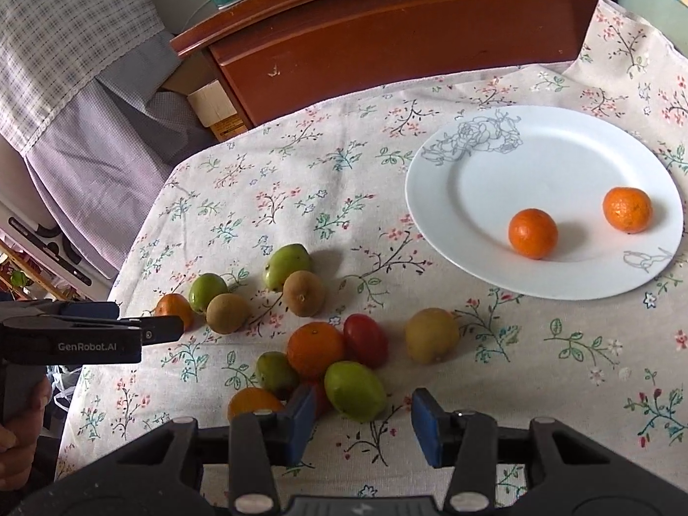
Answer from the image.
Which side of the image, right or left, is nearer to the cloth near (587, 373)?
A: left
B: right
B
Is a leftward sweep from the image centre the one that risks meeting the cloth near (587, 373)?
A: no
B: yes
A
